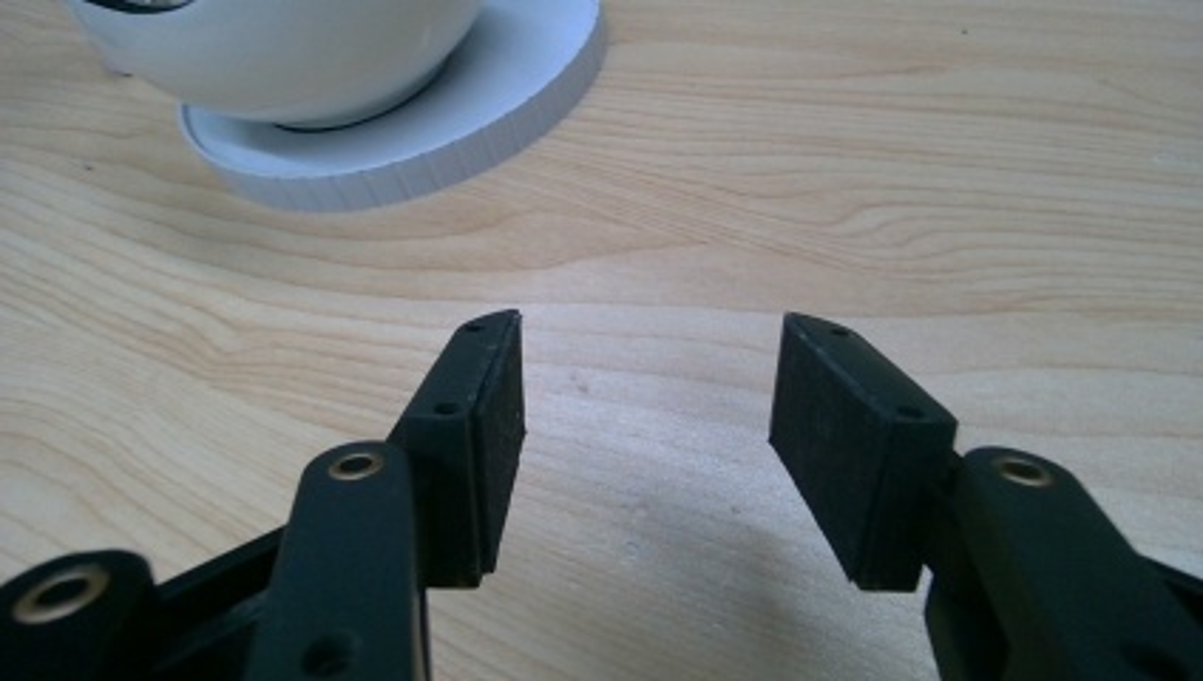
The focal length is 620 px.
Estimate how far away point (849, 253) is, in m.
0.165
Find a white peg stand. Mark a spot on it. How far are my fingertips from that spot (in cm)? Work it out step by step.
Where the fingertips would meet: at (649, 376), depth ≈ 11.2 cm
White peg stand: at (512, 83), depth ≈ 20.7 cm
Ahead = object depth - fingertip depth = 20.7 - 11.2 = 9.5 cm
Right of the fingertips ≈ -3.9 cm
Down from the fingertips ≈ -9.3 cm
Distance = sqrt(ahead^2 + right^2 + down^2) = sqrt(9.5^2 + (-3.9)^2 + (-9.3)^2) = 13.9 cm
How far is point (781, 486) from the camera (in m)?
0.133
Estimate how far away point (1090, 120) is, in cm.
17.9
